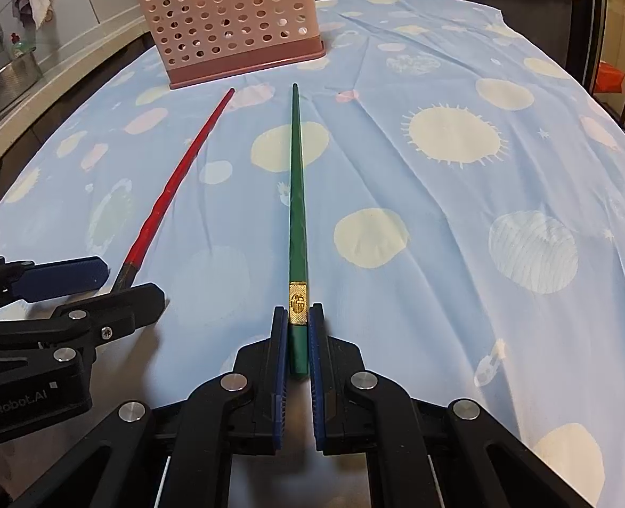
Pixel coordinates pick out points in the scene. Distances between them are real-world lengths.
Estimate the distance that separates the point at (x=508, y=277) and the point at (x=156, y=310). 15.3 cm
Which sits further from the lens, the point at (x=333, y=397) or the point at (x=496, y=147)? The point at (x=496, y=147)
How far do you reckon the point at (x=333, y=397) is from the point at (x=496, y=147)? 17.5 cm
